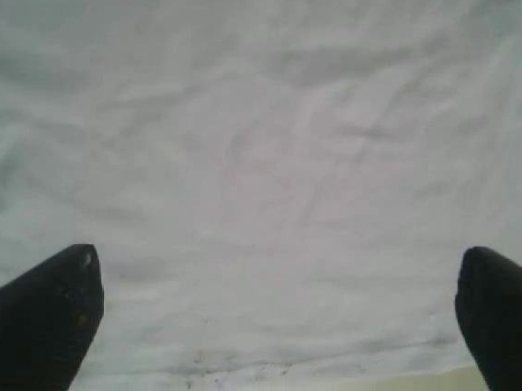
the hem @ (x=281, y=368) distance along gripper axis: 8.5cm
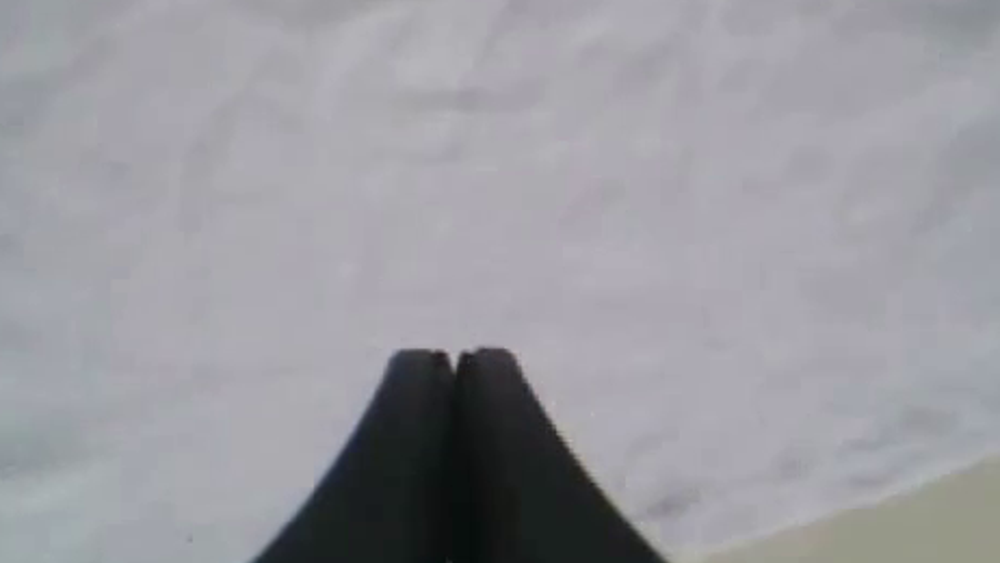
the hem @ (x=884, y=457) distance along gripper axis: 15.7cm
